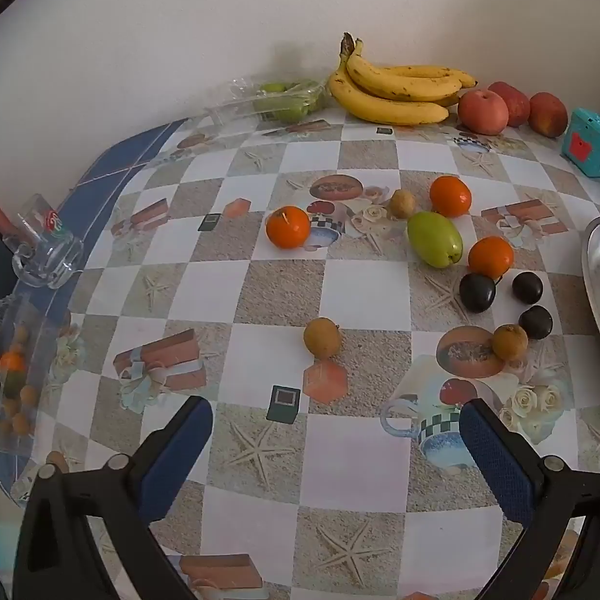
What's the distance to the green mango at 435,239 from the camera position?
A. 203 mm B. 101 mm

A

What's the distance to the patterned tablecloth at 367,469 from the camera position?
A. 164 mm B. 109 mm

A

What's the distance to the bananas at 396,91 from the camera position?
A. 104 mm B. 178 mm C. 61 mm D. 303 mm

D

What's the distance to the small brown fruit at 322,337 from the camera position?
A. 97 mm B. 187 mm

B

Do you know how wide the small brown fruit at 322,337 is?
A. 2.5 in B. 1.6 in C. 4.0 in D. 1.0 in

D

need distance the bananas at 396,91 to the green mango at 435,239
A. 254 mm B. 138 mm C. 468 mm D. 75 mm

A

